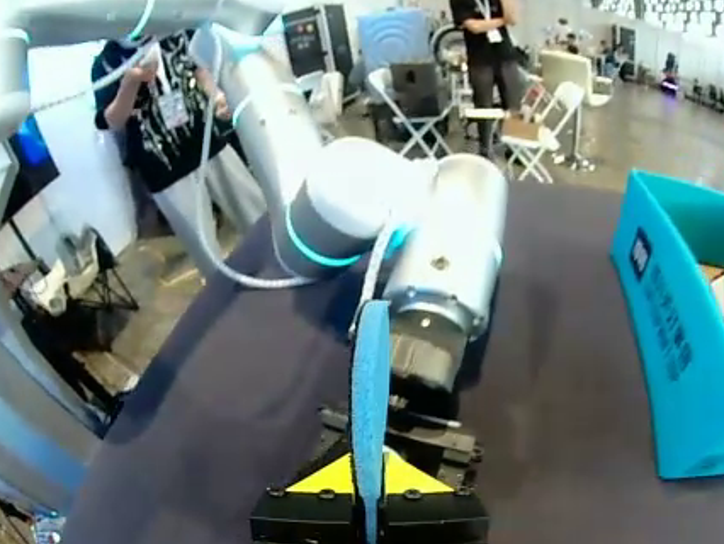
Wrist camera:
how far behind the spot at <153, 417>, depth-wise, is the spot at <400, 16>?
Approximately 204 cm

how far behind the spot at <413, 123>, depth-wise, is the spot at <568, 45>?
Approximately 233 cm

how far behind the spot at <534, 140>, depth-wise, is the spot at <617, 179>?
Approximately 54 cm

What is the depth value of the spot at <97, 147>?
Approximately 217 cm

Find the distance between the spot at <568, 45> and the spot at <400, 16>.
Approximately 476 cm

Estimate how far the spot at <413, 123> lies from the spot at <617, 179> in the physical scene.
Approximately 171 cm

